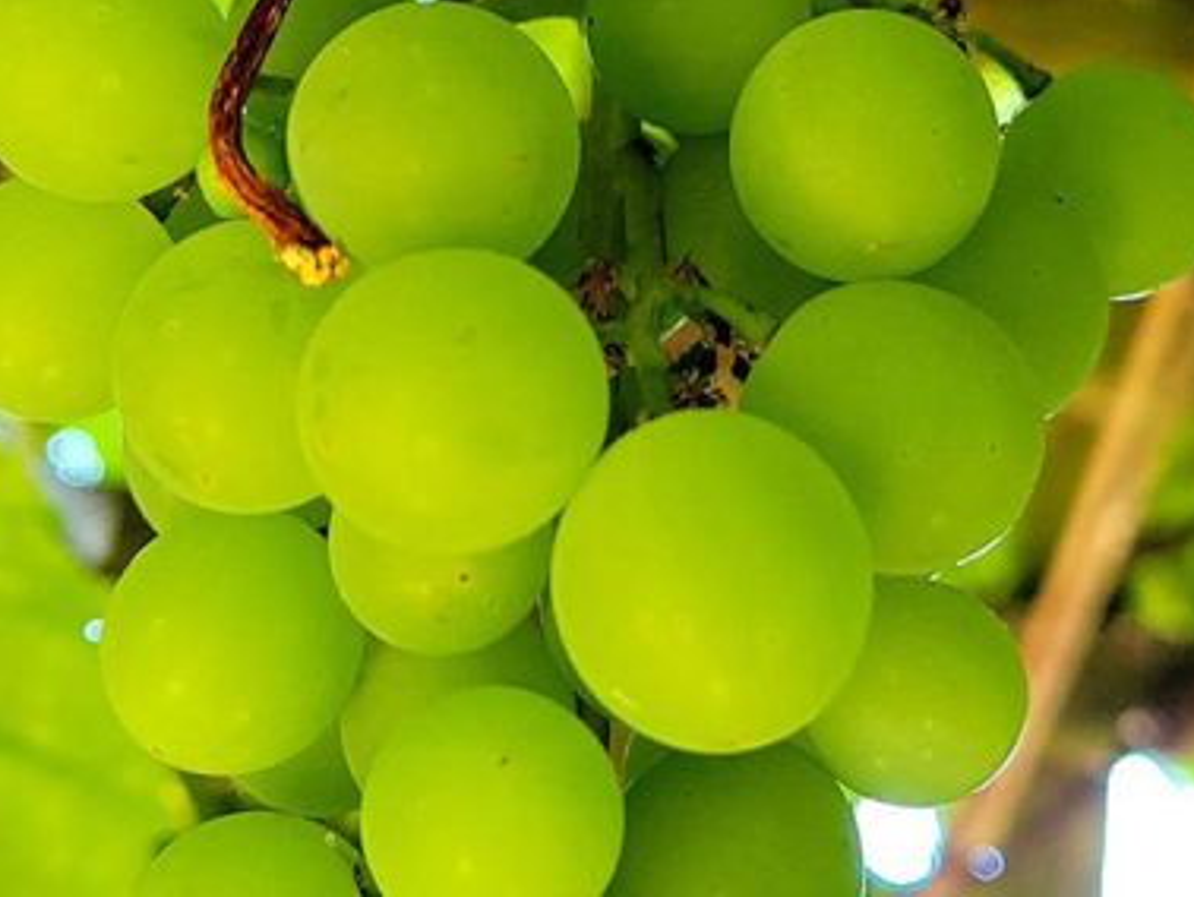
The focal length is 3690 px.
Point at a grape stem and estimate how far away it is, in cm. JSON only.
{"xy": [254, 55], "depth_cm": 22.4}
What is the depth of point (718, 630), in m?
0.20
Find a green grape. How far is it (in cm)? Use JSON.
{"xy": [712, 582], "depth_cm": 20.2}
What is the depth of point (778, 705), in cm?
20.3
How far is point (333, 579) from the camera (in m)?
0.23
